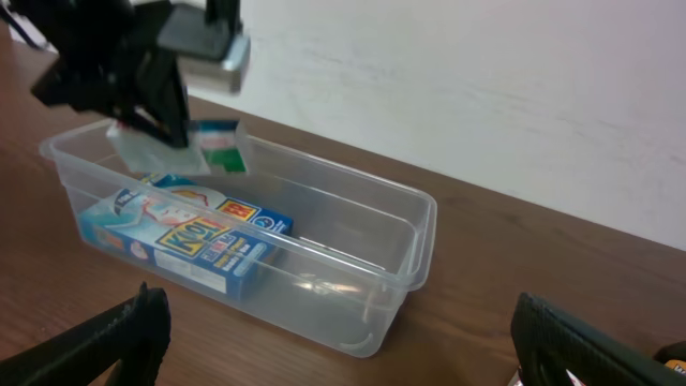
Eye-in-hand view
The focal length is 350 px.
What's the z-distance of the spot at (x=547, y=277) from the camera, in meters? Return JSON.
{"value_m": 0.41}
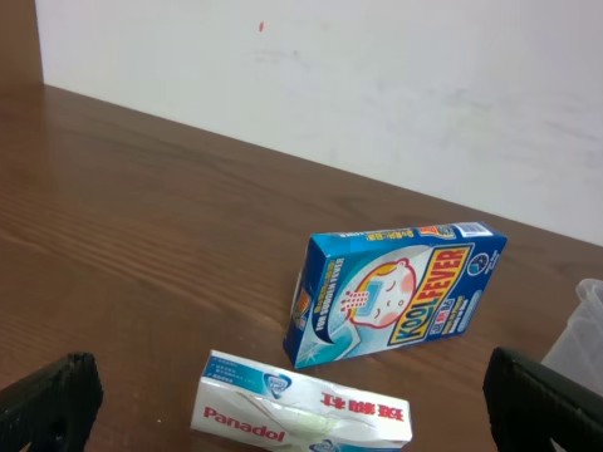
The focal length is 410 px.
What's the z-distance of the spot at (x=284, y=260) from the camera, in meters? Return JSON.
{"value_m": 0.41}
